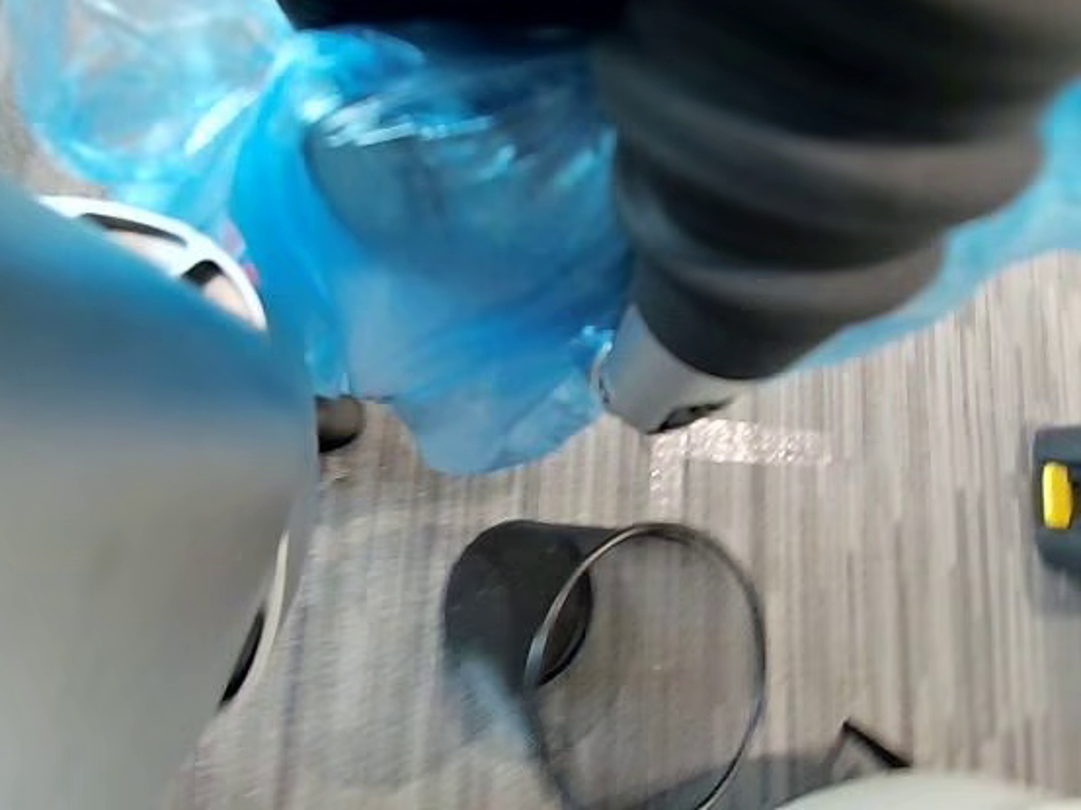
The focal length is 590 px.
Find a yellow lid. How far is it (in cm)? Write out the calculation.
Location: (1054, 479)
Edge pixels: (1057, 463), (1057, 527)
Span in the image = 527 - 463 = 64 px
Actual span ≈ 12.1 cm
Distance from the camera = focal length · actual span / span in the image = 590 · 12.1 / 64 = 111.5 cm
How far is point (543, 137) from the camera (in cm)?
10.1
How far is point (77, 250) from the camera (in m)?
0.079
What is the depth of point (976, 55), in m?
0.051
